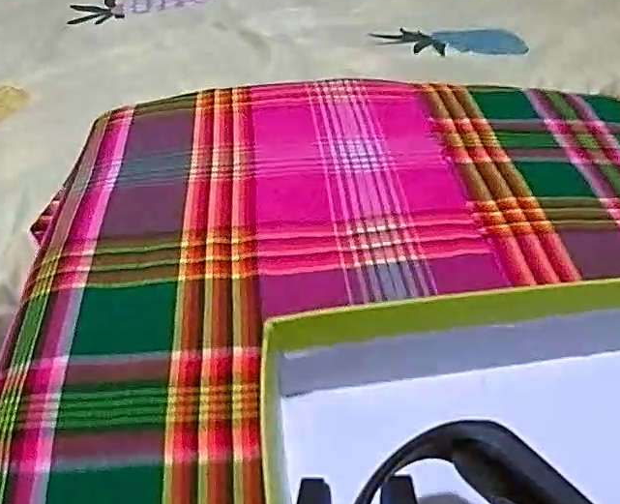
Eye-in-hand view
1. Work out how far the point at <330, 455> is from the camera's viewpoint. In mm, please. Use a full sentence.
The point at <330, 455> appears at a camera distance of 161 mm.
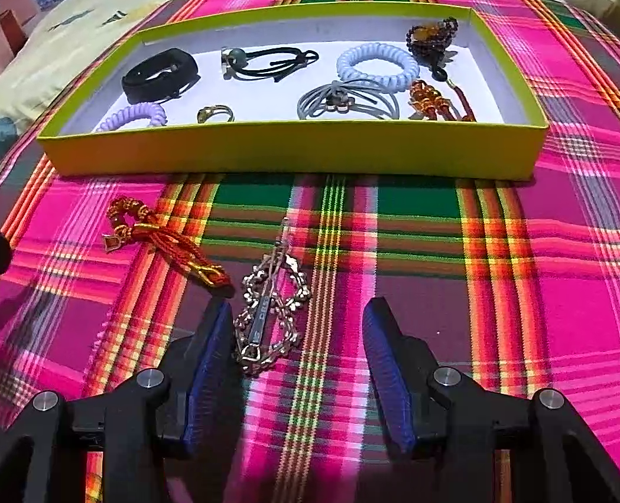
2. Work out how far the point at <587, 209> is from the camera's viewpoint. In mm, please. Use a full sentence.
The point at <587, 209> appears at a camera distance of 142 mm.
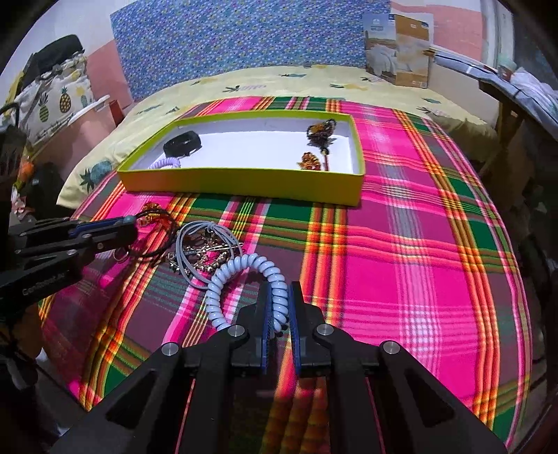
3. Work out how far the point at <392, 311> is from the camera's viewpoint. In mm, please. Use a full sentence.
The point at <392, 311> appears at a camera distance of 119 mm.
